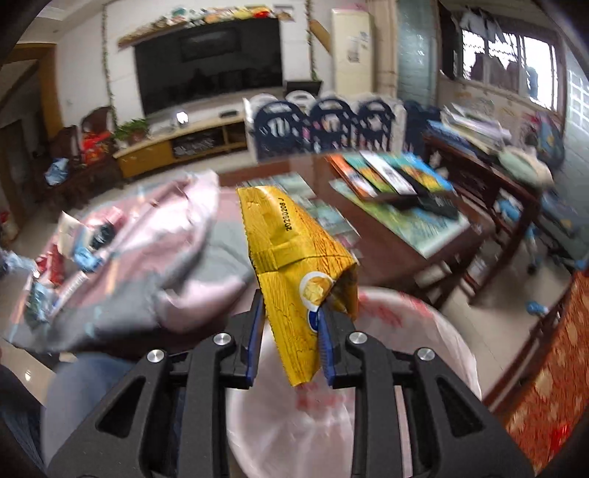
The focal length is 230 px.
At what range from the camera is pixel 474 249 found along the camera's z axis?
14.27 inches

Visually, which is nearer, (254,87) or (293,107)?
(293,107)

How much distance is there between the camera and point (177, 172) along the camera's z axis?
6.429 ft

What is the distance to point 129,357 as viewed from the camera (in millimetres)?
221

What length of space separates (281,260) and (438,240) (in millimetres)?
378

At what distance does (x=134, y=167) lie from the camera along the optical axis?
187.0 centimetres

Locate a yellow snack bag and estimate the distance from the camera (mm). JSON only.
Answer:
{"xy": [298, 268], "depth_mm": 111}

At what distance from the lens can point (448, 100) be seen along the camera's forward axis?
2.405 metres

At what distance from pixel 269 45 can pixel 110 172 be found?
2423 millimetres

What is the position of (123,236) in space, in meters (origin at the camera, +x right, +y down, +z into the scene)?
(-0.373, -0.006, 0.403)

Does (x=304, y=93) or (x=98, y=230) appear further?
(x=304, y=93)

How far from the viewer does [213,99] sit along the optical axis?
211.3 centimetres

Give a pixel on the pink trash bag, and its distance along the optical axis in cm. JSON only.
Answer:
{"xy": [416, 324], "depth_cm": 25.1}

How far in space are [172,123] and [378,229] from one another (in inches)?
104.69

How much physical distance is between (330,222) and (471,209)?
1.256ft

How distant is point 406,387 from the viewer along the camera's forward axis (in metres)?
0.061

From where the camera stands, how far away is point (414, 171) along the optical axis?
20.87 inches

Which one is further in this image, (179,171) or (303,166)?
(179,171)

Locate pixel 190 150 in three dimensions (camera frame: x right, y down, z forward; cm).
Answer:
(-104.2, -90.8, 204.8)
